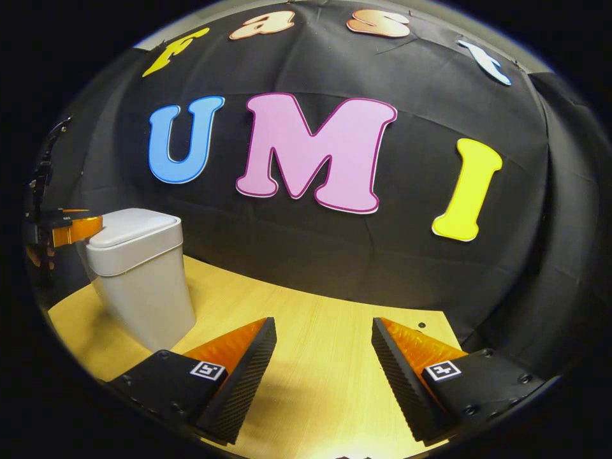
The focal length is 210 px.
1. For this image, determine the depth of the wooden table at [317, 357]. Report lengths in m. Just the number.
0.378
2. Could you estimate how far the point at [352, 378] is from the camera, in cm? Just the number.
30.9
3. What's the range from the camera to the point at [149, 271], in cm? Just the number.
27.0
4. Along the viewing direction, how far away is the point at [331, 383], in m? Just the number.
0.297
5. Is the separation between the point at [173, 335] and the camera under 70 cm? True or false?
true
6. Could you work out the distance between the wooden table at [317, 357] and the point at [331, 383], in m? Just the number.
0.088
